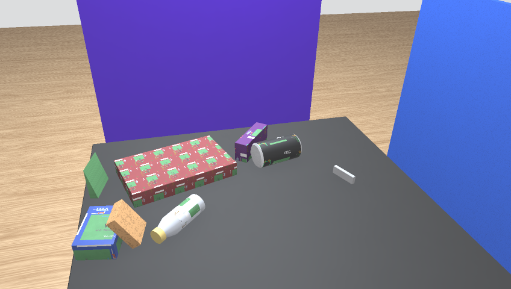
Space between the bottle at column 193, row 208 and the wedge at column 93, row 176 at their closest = 8 inches
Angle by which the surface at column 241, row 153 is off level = 90 deg
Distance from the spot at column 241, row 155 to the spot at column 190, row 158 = 5 inches
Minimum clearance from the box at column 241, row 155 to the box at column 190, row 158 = 1 inch
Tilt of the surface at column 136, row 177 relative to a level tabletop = 0 deg
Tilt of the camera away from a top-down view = 59 deg
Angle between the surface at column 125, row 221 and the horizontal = 58 deg
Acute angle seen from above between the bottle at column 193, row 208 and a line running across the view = 58 deg
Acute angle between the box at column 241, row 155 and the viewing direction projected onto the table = 25 deg
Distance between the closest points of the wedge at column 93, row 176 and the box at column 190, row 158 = 1 inch
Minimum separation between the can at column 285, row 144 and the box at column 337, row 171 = 4 inches
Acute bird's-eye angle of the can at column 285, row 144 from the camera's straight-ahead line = 61 deg
